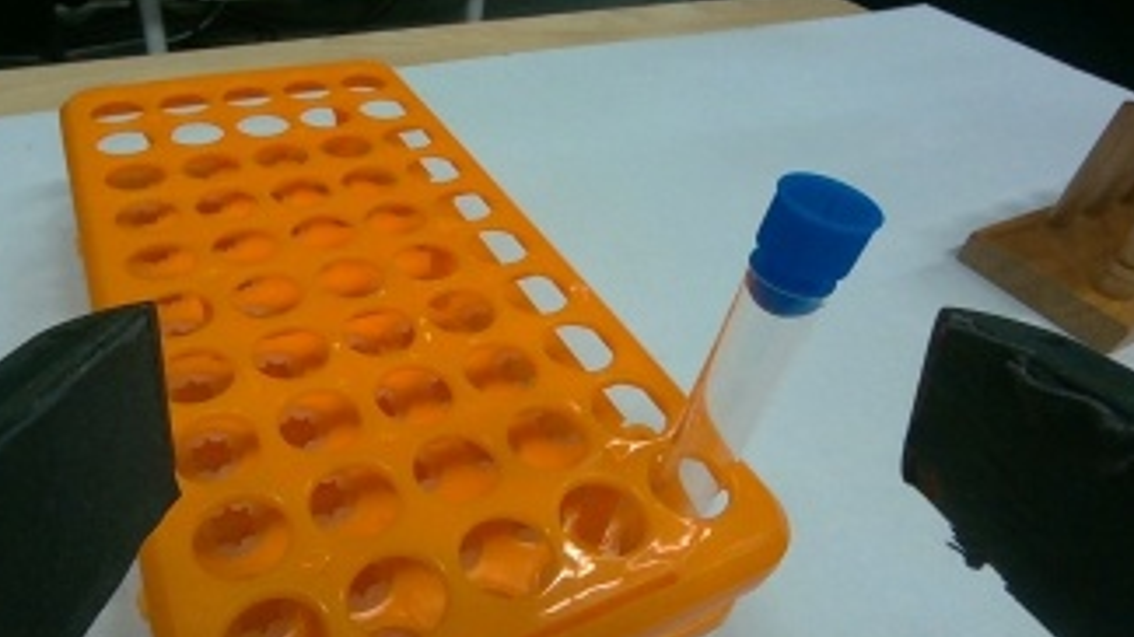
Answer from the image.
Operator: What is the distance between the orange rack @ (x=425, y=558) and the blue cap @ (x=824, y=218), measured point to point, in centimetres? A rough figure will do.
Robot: 9 cm
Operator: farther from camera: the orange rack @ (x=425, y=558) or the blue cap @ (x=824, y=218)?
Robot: The orange rack
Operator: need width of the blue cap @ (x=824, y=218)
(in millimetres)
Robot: 15 mm
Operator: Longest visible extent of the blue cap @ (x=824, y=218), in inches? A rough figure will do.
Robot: 1 in
